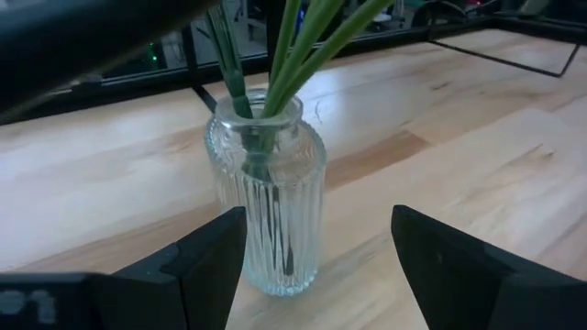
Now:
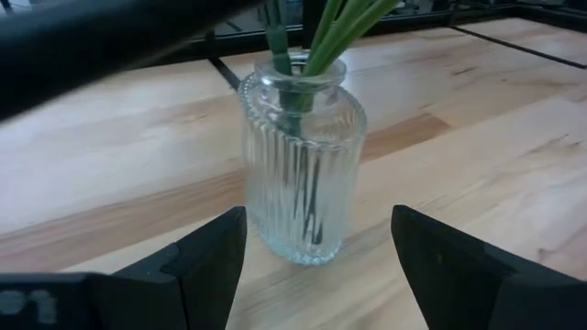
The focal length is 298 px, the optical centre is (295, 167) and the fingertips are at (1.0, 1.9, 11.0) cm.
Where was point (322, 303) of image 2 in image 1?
out of view
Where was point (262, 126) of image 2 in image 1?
[225, 168]
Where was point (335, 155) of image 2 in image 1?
[297, 191]
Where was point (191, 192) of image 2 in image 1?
[173, 225]
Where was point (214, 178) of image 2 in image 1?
[197, 209]
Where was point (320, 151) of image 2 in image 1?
[283, 189]
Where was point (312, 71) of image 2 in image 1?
[269, 113]
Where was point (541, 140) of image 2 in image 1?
[517, 151]
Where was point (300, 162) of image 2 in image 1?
[265, 198]
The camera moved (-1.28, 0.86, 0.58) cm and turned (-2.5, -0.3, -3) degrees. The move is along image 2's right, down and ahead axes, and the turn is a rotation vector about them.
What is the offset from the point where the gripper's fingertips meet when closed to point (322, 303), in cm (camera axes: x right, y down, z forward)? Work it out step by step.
Match in image 1: out of view, so can't triangulate
Estimated depth ≈ 12.7 cm
Right of the camera = (x − centre x) × depth ÷ focal length = (322 − 295) × 12.7 ÷ 298 = 1.2 cm
Down from the camera = (y − centre y) × depth ÷ focal length = (303 − 167) × 12.7 ÷ 298 = 5.8 cm
Offset = (right, down, depth) − fingertips = (1.2, 5.8, 12.7) − (1.0, 1.9, 11.0) = (0.2, 3.9, 1.7) cm
Is that point where the fingertips would close? no
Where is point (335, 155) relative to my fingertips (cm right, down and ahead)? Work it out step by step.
Match in image 1: (297, 191)
Lens distortion: small
Corrected for the turn = (297, 191) rotated by (2.5, 0.3, 3) degrees = (298, 178)
Parallax in x = 298 − 335 = -37 px
Pixels from centre = 298 − 295 = 3 px
Depth = (focal length × move right − pixels from centre × move ahead) ÷ parallax = (298 × (-1.28) − 3 × 0.58) ÷ (-37) = (-381.44 − 1.74) ÷ (-37) = -383.18 ÷ (-37) = 10.4 cm
Right of the camera = (x − centre x) × depth ÷ focal length = (335 − 295) × 10.4 ÷ 298 = 1.4 cm
Down from the camera = (y − centre y) × depth ÷ focal length = (155 − 167) × 10.4 ÷ 298 = -0.4 cm
Offset = (right, down, depth) − fingertips = (1.4, -0.4, 10.4) − (1.0, 1.9, 11.0) = (0.4, -2.3, -0.6) cm
Is that point where the fingertips would close? no
